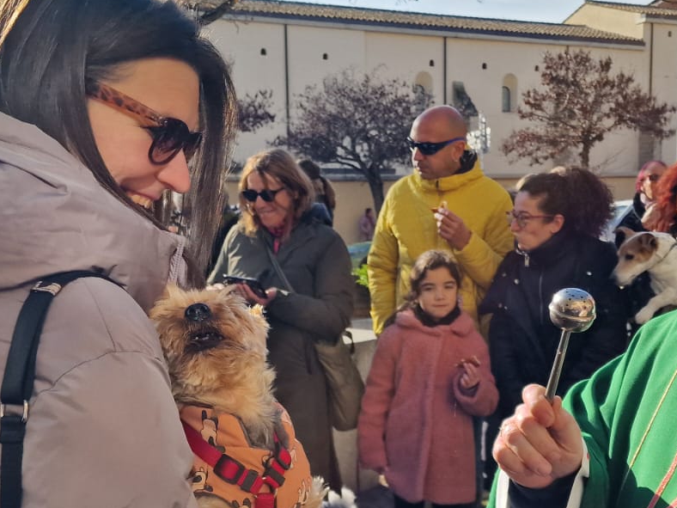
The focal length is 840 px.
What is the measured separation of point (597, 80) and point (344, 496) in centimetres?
3350

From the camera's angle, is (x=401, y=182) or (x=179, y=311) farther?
(x=401, y=182)

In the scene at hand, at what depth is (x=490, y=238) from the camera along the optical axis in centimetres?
485

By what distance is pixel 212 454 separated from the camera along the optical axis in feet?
5.51

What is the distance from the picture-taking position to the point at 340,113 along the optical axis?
33.2m

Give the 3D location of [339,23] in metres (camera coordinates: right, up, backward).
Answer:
(0.12, 11.18, -42.40)

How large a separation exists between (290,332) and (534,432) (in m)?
2.57

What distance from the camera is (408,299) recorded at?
170 inches

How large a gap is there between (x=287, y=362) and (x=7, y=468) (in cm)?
293

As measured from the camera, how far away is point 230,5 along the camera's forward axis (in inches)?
302

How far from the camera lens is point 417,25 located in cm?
4392

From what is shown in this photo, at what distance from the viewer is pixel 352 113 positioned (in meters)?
33.2

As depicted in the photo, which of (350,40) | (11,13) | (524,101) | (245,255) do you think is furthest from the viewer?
(350,40)

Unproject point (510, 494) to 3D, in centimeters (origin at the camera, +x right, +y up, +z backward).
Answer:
(37, -52, -177)

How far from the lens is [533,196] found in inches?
165

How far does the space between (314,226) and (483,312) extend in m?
1.02

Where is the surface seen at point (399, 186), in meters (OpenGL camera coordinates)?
(0.36, 0.39, -5.01)

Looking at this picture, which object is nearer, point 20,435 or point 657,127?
point 20,435

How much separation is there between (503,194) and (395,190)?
63 centimetres

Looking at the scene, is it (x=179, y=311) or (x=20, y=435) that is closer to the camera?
(x=20, y=435)

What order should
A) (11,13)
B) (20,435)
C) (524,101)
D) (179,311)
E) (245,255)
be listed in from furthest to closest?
(524,101) > (245,255) > (179,311) > (11,13) > (20,435)

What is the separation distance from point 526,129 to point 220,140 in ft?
127

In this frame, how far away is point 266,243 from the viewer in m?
4.24
